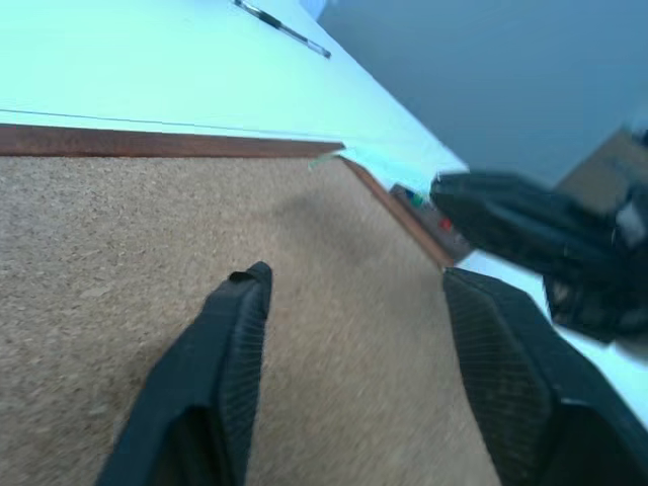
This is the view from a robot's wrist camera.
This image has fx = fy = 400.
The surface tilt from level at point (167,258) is 0 degrees.
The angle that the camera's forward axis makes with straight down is 57 degrees.
